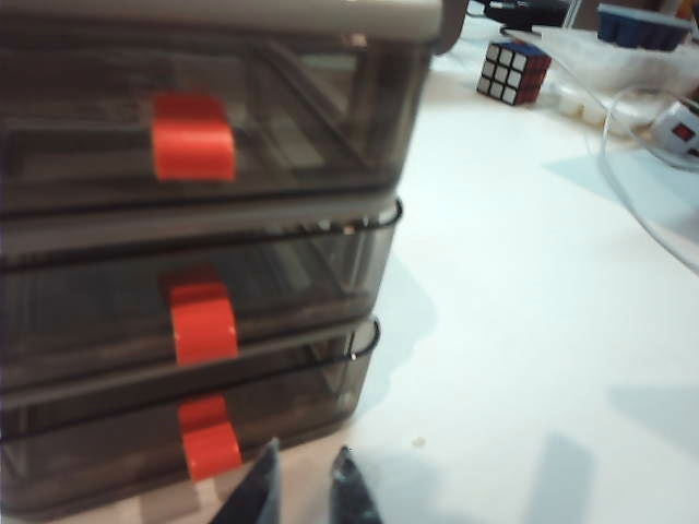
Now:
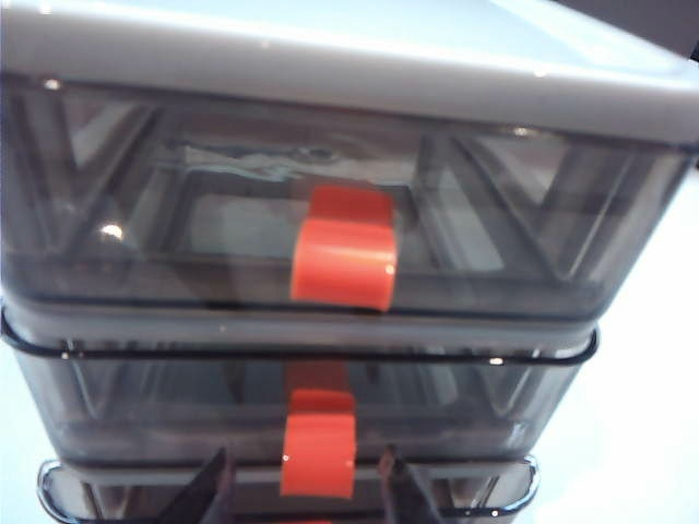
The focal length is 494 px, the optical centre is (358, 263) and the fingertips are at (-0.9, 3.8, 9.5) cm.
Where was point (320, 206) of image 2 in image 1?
[165, 109]
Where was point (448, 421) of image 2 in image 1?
[305, 303]
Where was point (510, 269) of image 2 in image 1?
[330, 163]
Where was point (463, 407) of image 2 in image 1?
[315, 291]
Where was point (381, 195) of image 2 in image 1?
[216, 100]
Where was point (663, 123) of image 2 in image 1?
[408, 27]
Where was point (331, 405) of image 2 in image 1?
[206, 295]
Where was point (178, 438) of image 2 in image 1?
[68, 356]
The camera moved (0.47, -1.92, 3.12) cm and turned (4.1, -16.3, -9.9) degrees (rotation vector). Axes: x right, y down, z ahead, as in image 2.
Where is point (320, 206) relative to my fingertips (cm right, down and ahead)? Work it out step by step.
In image 1: (165, 109)
Lens distortion: small
Corrected for the turn = (165, 109) rotated by (-4.1, 16.3, 9.9) degrees = (340, 138)
Shift in y = 138 - 206 = -68 px
Pixels from centre = 138 - 263 = -125 px
Depth = (focal length * move down - pixels from centre * move ahead) / shift = (494 * (-1.92) - (-125) * 3.12) / (-68) = (-948.48 - (-390)) / (-68) = -558.48 / (-68) = 8.2 cm
Right of the camera = (x - centre x) * depth / focal length = (320 - 358) * 8.2 / 494 = -0.6 cm
Down from the camera = (y - centre y) * depth / focal length = (206 - 263) * 8.2 / 494 = -0.9 cm
From the fingertips = (right, down, depth) - fingertips = (-0.6, -0.9, 8.2) - (-0.9, 3.8, 9.5) = (0.3, -4.7, -1.3) cm
Would the fingertips close on that exact spot? no
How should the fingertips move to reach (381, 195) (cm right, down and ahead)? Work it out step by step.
In image 1: (216, 100)
Lens distortion: small
Corrected for the turn = (216, 100) rotated by (-4.1, 16.3, 9.9) degrees = (386, 134)
Shift in y = 134 - 195 = -61 px
Pixels from centre = 134 - 263 = -129 px
Depth = (focal length * move down - pixels from centre * move ahead) / shift = (494 * (-1.92) - (-129) * 3.12) / (-61) = (-948.48 - (-402.48)) / (-61) = -546 / (-61) = 9.0 cm
Right of the camera = (x - centre x) * depth / focal length = (381 - 358) * 9.0 / 494 = 0.4 cm
Down from the camera = (y - centre y) * depth / focal length = (195 - 263) * 9.0 / 494 = -1.2 cm
From the fingertips = (right, down, depth) - fingertips = (0.4, -1.2, 9.0) - (-0.9, 3.8, 9.5) = (1.3, -5.0, -0.5) cm
Would the fingertips close on that exact spot? no
